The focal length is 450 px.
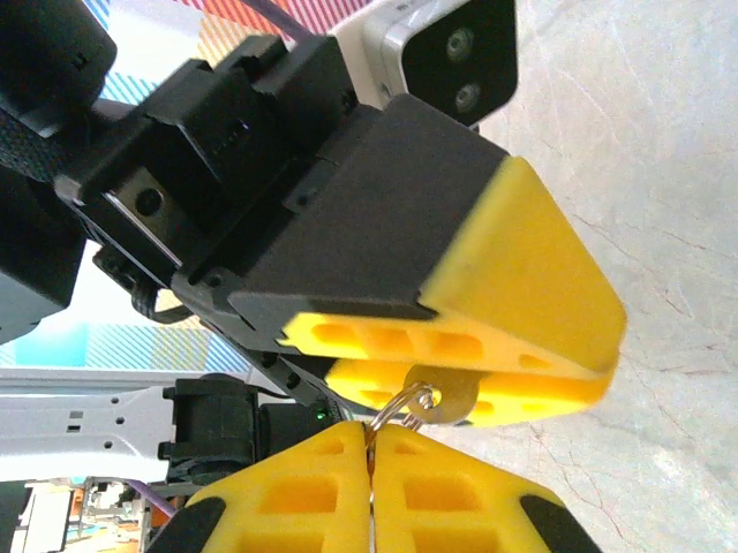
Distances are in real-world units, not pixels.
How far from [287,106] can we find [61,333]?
0.69m

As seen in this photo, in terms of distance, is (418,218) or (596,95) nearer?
(418,218)

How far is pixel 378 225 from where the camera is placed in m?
0.08

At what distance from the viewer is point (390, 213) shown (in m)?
0.08

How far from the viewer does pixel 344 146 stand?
110 mm

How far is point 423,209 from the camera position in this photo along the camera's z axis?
0.271 feet

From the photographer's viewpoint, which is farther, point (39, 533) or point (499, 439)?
point (39, 533)

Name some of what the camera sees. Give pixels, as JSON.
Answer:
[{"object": "wire ring", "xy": [394, 410]}]

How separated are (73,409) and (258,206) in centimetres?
32.0

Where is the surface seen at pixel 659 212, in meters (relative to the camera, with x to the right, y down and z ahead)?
(0.118, -0.026, 0.179)

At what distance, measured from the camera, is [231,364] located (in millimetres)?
757

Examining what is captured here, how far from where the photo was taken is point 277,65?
0.10m

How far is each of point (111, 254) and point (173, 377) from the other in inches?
25.14

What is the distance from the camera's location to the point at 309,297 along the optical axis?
0.256 feet

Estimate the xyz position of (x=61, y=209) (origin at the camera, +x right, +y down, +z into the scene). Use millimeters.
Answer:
(-108, -25, 161)

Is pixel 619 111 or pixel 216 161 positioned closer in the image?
pixel 216 161

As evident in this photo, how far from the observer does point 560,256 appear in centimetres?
8.2
